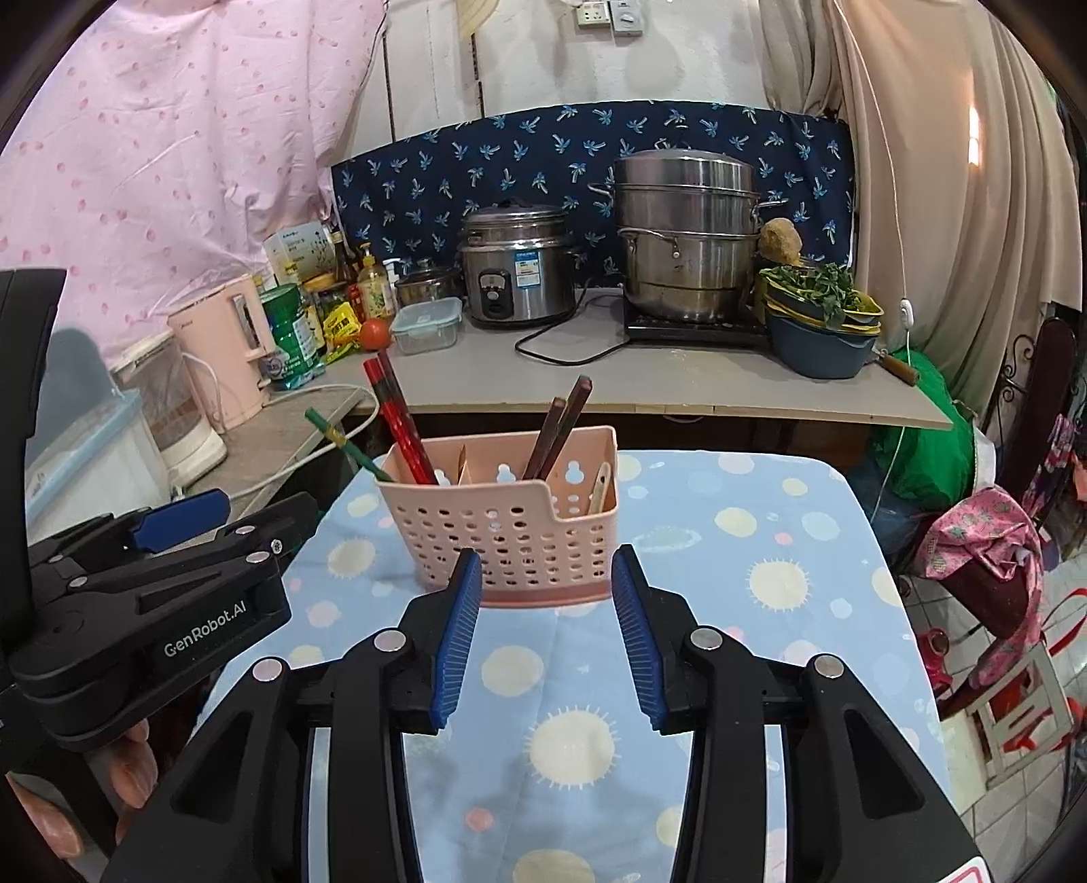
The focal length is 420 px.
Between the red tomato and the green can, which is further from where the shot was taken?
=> red tomato
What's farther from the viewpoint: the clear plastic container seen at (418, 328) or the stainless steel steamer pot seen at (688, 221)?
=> clear plastic container
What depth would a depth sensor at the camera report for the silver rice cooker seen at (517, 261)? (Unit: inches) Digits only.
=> 30.4
